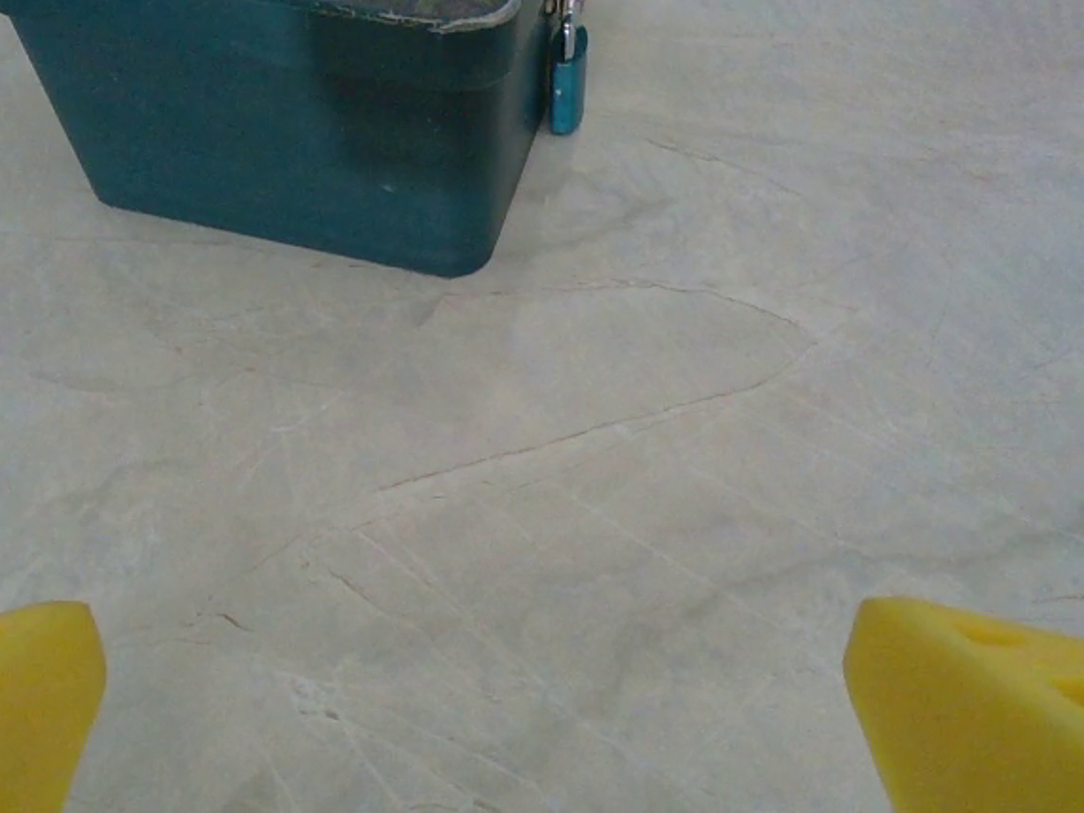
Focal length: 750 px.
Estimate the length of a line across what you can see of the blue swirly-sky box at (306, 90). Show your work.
Real span ≈ 15.3 cm
Endpoints: (44, 90), (584, 90)
Span in pixels = 584 - 44 = 540 px
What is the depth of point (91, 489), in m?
0.164
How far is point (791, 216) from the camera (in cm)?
22.2
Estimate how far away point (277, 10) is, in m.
0.152
